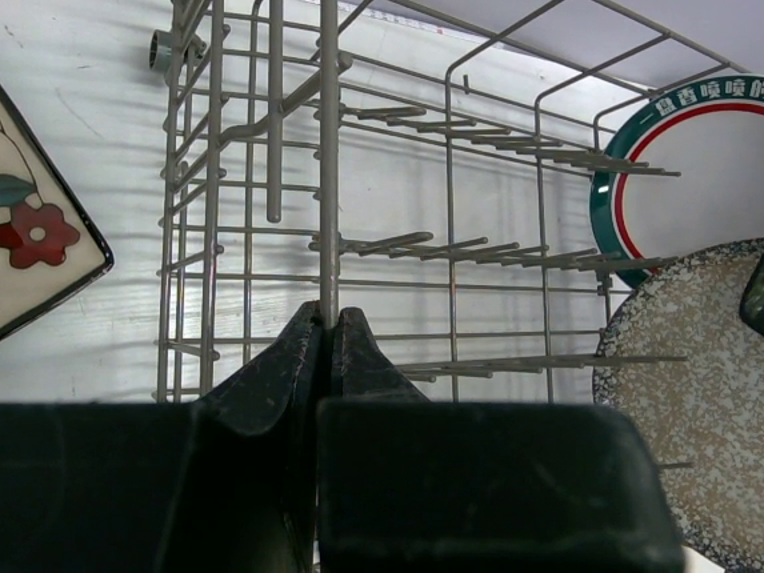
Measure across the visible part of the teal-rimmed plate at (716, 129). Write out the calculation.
Real size ≈ 14.4 cm
Edges: (684, 86), (698, 249)
Size in the image = sqrt((698 - 684)^2 + (249 - 86)^2) = 164 px
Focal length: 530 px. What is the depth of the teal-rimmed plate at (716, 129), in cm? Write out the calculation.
Distance = focal length * real size / size in the image = 530 * 14.4 / 164 = 46.5 cm
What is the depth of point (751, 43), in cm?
60.7
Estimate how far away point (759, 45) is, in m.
0.614
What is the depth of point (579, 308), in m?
0.536
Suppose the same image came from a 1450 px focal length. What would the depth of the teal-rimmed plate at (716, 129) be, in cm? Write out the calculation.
Distance = focal length * real size / size in the image = 1450 * 14.4 / 164 = 127.3 cm
